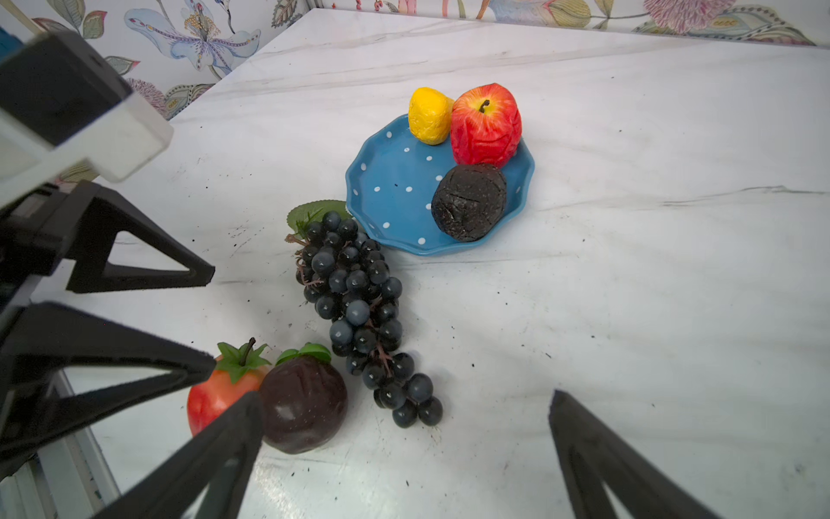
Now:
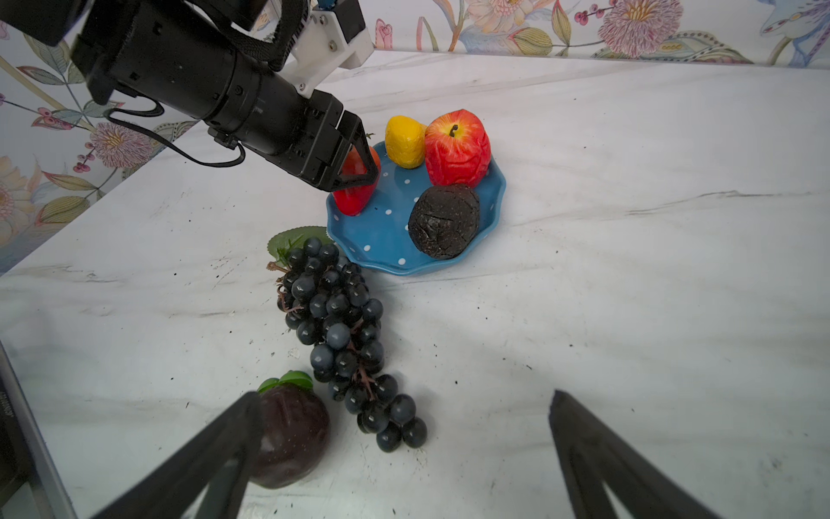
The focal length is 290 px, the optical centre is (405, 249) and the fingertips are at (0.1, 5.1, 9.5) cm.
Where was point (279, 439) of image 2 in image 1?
[299, 409]
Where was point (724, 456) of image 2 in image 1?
[745, 458]
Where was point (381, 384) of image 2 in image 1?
[398, 362]
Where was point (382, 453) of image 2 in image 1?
[398, 427]
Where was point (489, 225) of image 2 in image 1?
[515, 209]
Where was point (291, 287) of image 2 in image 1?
[311, 261]
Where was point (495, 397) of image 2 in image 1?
[512, 382]
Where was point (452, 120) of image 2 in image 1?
[483, 94]
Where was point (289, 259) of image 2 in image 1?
[308, 232]
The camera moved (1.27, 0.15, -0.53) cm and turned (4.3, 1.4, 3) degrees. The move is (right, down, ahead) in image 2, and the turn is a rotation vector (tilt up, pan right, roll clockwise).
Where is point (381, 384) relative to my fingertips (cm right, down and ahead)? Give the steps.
In image 1: (398, 362)
Lens distortion: small
Without the rotation = (398, 362) rotated by (-4.3, -1.4, -3) degrees = (397, 388)
Shift in x = 397 − 381 = 16 px
Pixels from centre = 397 − 405 = -8 px
Depth = (focal length × move right − pixels from centre × move ahead) ÷ shift = (290 × 1.27 − (-8) × (-0.53)) ÷ 16 = (368.3 − 4.24) ÷ 16 = 364.06 ÷ 16 = 22.8 cm
Right of the camera ≈ -1.9 cm
Down from the camera ≈ 9.9 cm
From the fingertips = (right, down, depth) − fingertips = (-1.9, 9.9, 22.8) − (0.1, 5.1, 9.5) = (-2.0, 4.8, 13.3) cm
Between the fingers? no
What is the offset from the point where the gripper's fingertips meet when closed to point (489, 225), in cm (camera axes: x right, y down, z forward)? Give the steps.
In image 1: (515, 209)
Lens distortion: small
Without the rotation = (515, 209) rotated by (-4.3, -1.4, -3) degrees = (504, 226)
Shift in x = 504 − 489 = 15 px
Pixels from centre = 504 − 405 = 99 px
Depth = (focal length × move right − pixels from centre × move ahead) ÷ shift = (290 × 1.27 − 99 × (-0.53)) ÷ 15 = (368.3 − (-52.47)) ÷ 15 = 420.77 ÷ 15 = 28.1 cm
Right of the camera ≈ 8.1 cm
Down from the camera ≈ -2.1 cm
From the fingertips = (right, down, depth) − fingertips = (8.1, -2.1, 28.1) − (0.1, 5.1, 9.5) = (8.0, -7.2, 18.6) cm
Between the fingers? no
